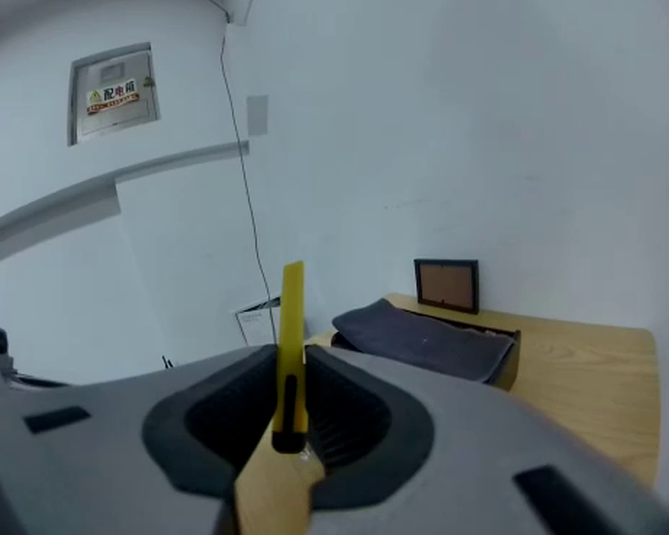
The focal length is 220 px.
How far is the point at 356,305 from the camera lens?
821mm

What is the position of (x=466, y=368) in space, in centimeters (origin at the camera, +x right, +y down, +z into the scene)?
(14.3, 10.9, 21.8)

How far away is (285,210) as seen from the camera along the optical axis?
3.331 feet

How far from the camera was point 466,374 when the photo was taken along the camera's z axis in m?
0.210

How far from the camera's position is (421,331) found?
319 mm

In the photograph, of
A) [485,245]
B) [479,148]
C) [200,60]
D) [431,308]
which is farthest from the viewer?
[200,60]

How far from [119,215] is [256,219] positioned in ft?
2.183

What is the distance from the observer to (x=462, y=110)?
31.7 centimetres

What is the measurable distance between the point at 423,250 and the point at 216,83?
1.192 metres

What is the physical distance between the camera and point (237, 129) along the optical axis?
854 millimetres

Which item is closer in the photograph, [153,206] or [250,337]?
[153,206]

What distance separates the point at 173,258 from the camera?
80.1 cm

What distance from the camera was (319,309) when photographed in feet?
3.544

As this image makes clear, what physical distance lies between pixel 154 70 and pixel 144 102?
0.618ft

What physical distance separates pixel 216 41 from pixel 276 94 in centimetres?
63.8

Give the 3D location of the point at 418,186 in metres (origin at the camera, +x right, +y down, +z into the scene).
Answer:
(0.189, -0.173, 0.458)

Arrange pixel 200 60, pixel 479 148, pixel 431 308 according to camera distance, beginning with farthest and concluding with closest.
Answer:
pixel 200 60 → pixel 431 308 → pixel 479 148

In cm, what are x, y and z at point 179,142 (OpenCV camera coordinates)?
(-66.9, -54.7, 70.8)

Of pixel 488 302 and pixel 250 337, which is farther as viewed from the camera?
pixel 250 337

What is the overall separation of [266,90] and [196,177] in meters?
0.527

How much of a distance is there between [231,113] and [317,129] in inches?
21.49

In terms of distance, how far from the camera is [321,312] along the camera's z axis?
1081 mm

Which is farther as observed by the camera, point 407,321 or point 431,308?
point 431,308
